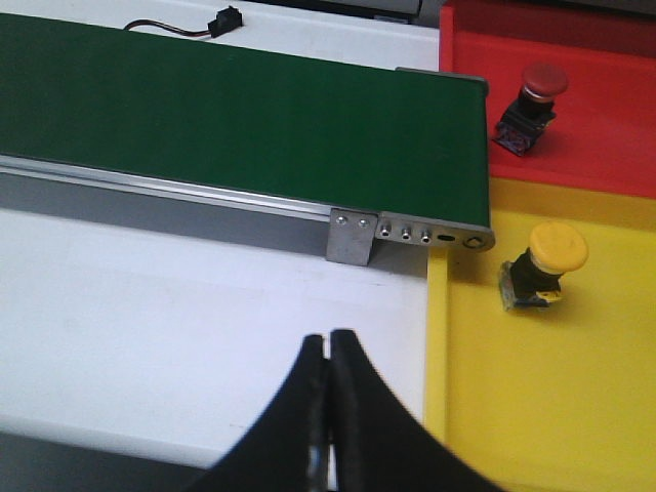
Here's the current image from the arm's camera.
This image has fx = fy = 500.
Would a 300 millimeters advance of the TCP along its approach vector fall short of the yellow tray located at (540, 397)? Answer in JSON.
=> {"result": false}
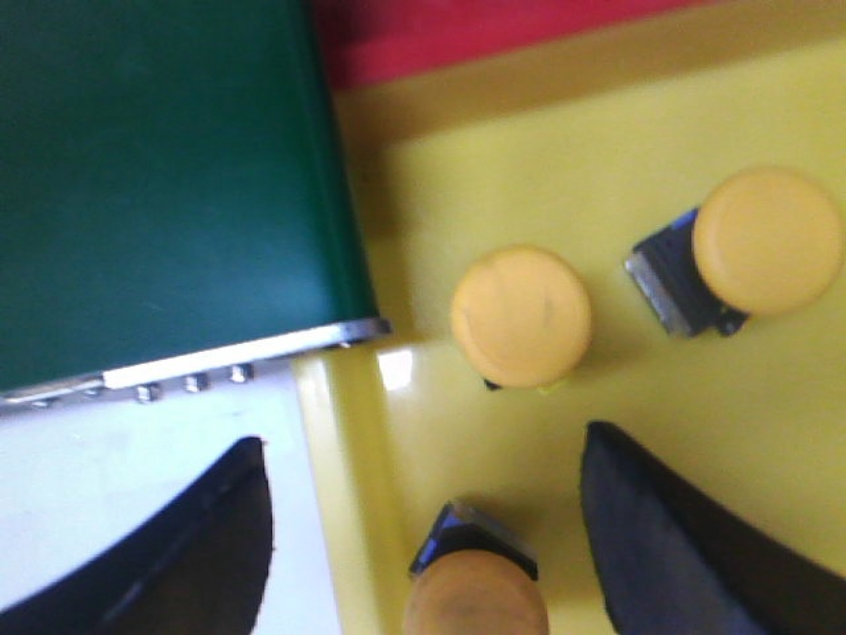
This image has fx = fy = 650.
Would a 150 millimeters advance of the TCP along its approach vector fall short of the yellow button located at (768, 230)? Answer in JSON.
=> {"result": false}
